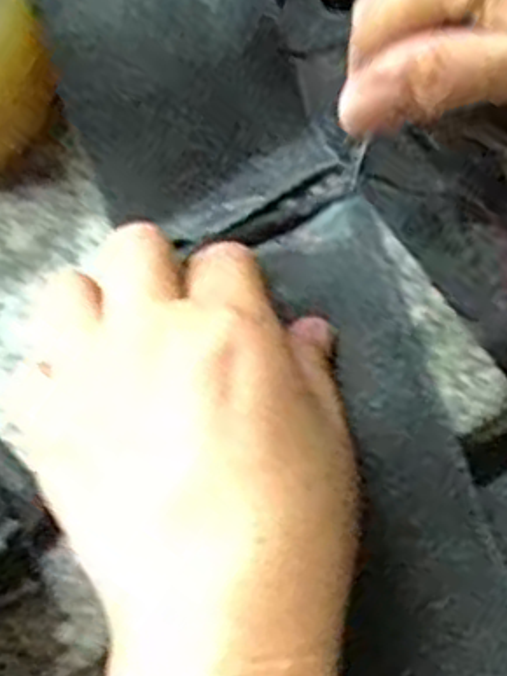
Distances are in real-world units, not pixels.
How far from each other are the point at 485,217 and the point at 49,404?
0.17m

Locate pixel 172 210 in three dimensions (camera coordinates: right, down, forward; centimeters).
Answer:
(-2.7, -4.2, 37.0)

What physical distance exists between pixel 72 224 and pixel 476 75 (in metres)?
0.15

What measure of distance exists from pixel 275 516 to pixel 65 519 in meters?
0.06

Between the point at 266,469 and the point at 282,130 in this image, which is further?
the point at 282,130

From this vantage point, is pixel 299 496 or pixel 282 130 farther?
pixel 282 130

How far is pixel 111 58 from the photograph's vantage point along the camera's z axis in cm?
36.5

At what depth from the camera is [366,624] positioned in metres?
0.30

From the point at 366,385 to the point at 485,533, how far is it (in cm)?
5.7

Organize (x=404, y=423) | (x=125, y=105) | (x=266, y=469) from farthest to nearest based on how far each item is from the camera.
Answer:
(x=125, y=105) > (x=404, y=423) > (x=266, y=469)

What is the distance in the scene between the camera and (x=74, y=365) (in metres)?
0.30

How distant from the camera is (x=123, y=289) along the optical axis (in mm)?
300

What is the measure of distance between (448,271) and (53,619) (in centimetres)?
16.9

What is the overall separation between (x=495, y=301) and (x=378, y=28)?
0.333 feet

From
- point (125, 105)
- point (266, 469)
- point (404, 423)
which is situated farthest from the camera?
point (125, 105)

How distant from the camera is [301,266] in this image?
0.35m

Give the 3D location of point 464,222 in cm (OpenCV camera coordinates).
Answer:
(7.3, -4.0, 38.0)

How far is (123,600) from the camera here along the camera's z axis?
0.27 m

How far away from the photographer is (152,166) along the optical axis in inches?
14.53

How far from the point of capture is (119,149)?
0.37 meters

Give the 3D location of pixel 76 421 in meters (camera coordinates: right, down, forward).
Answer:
(-0.046, 0.022, 0.288)

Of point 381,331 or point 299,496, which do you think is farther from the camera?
point 381,331

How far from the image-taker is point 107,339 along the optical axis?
0.966ft
